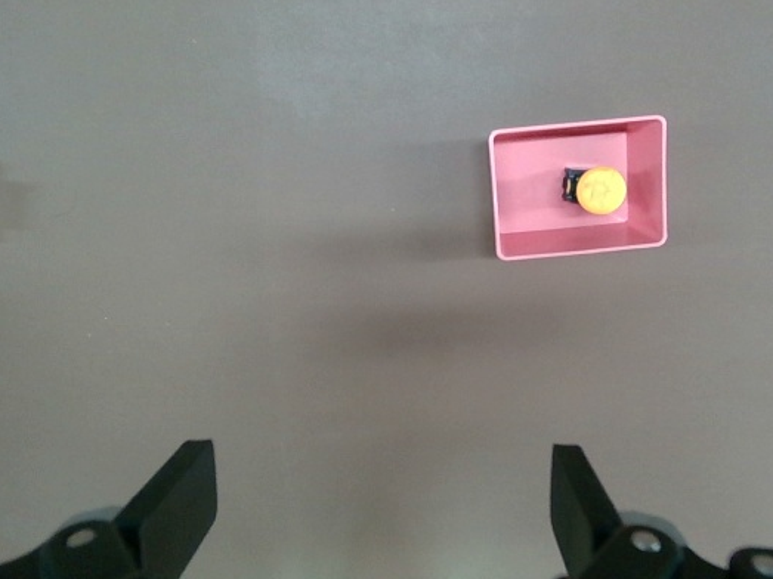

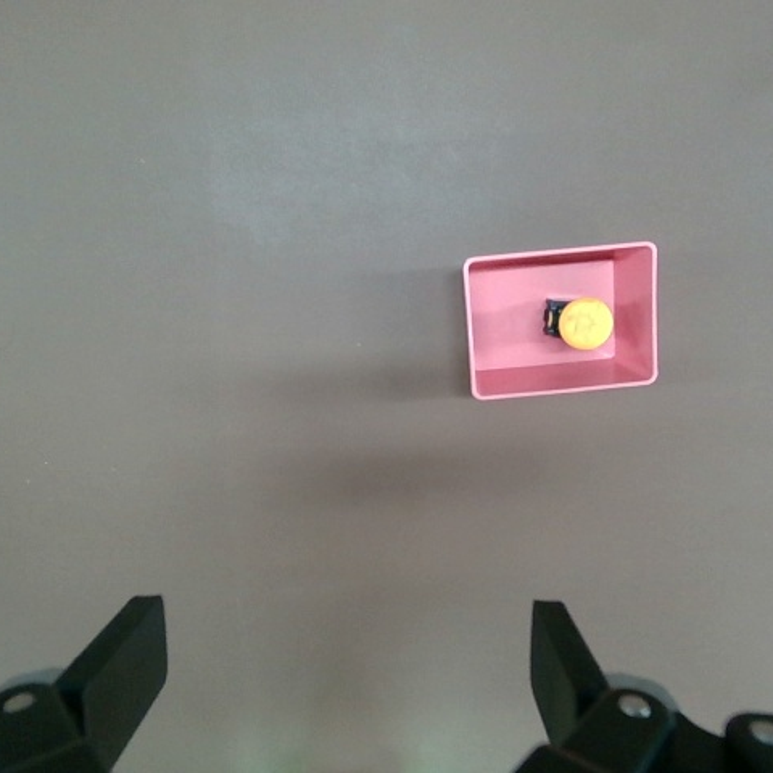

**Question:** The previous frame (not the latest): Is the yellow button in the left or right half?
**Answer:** Right.

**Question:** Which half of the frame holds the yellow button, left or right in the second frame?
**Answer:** Right.

